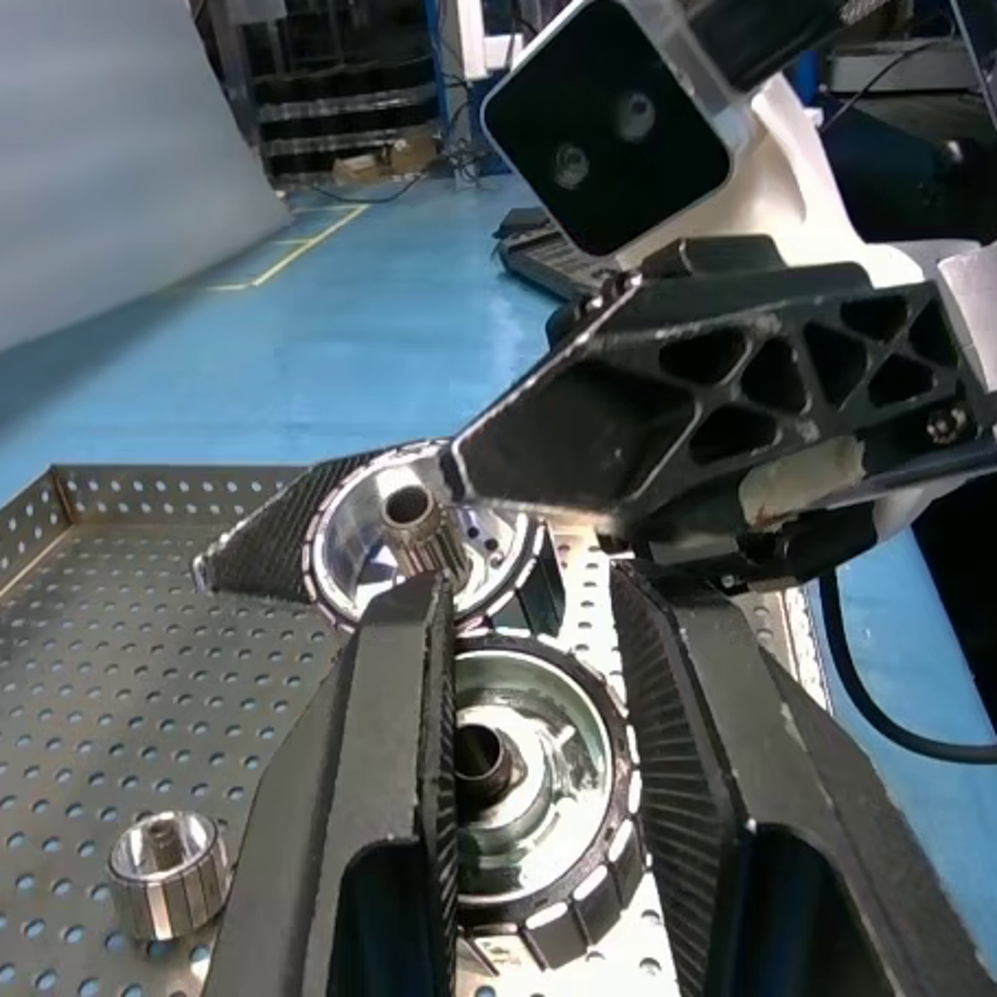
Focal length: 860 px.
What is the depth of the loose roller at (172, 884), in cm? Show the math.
True size ≈ 3.5 cm
Endpoints: (158, 813), (183, 937)
Size in the image = √((183 − 158)² + (937 − 813)²) = 126 px
Distance = focal length × true size / size in the image = 860 × 3.5 / 126 = 23.9 cm
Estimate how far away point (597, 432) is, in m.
0.100
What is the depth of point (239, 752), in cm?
30.2
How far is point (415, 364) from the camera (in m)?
0.651
